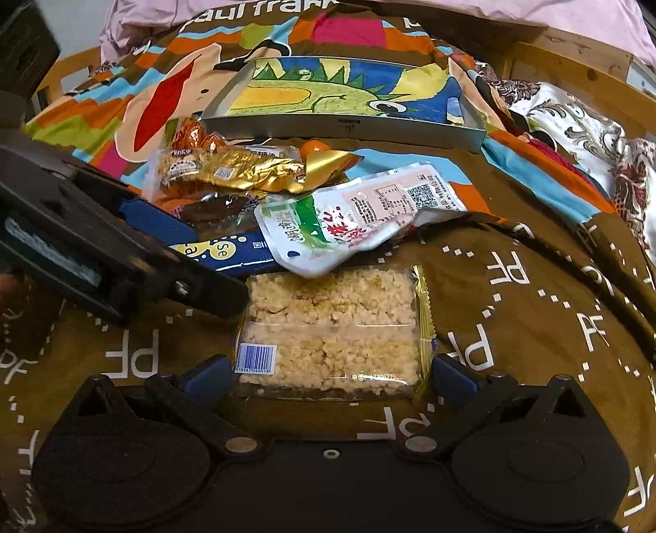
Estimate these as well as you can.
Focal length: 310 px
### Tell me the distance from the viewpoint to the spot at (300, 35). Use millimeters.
Roughly 439 mm.

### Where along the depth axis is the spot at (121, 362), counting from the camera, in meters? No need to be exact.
Roughly 0.12 m.

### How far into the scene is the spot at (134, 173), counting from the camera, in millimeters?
Roughly 248 mm.

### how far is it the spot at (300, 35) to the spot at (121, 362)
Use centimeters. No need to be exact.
Roughly 60 cm.

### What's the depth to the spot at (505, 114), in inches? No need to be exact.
Roughly 13 in.

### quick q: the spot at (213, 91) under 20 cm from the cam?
No.

